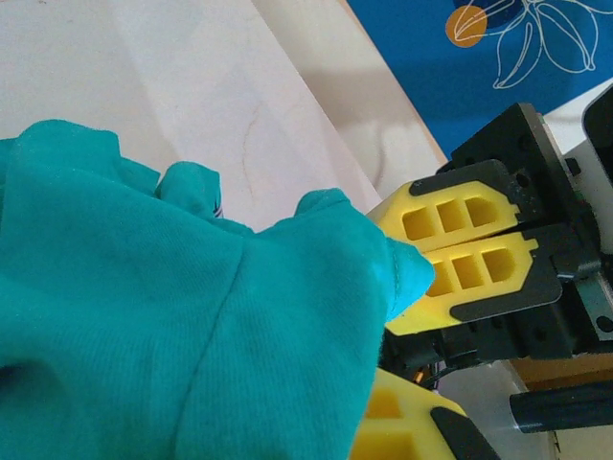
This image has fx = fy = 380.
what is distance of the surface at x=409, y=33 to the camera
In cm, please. About 63.1 cm.
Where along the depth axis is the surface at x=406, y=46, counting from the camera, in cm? About 64.1 cm.
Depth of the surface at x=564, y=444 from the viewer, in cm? About 84.5 cm.
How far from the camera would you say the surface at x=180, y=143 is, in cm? About 39.5 cm.
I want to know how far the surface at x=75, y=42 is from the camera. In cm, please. About 35.1 cm.
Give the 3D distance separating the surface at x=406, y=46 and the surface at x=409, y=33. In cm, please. About 2.1 cm.
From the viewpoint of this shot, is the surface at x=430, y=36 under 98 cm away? Yes.
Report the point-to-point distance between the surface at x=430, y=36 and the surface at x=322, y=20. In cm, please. About 19.5 cm.
